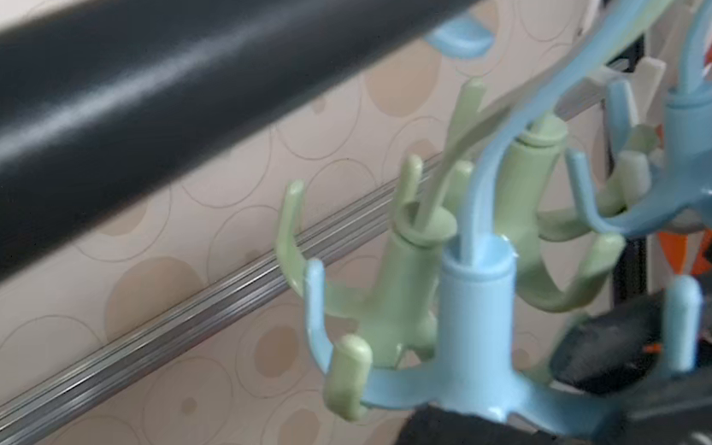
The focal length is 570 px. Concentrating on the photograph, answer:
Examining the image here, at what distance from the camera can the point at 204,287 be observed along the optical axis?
0.55 metres

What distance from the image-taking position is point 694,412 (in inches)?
5.40

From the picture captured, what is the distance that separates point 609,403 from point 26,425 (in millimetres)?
447

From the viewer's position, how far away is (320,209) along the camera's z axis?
0.62 metres

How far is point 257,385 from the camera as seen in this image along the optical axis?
2.039 ft

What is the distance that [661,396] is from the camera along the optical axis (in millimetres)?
139

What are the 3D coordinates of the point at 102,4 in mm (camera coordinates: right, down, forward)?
(-29, -24, 63)

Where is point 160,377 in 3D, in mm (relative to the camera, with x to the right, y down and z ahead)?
(-190, 145, 537)

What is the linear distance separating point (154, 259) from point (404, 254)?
389 mm

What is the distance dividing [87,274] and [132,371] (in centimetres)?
9.2

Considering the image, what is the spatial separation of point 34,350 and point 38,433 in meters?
0.07

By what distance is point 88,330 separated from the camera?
0.47 metres

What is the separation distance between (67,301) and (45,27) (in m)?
0.46

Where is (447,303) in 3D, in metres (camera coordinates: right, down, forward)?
(0.021, 0.019, 0.160)

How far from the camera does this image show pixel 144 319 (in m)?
0.51

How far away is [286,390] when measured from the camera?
0.65 metres

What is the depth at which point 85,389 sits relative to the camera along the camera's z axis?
46.0 centimetres
